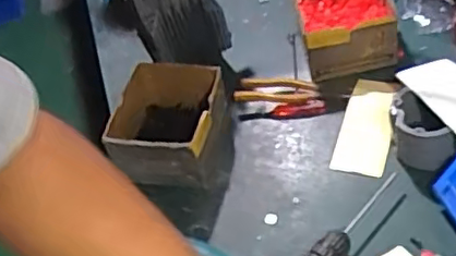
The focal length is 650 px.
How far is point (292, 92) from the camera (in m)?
1.01
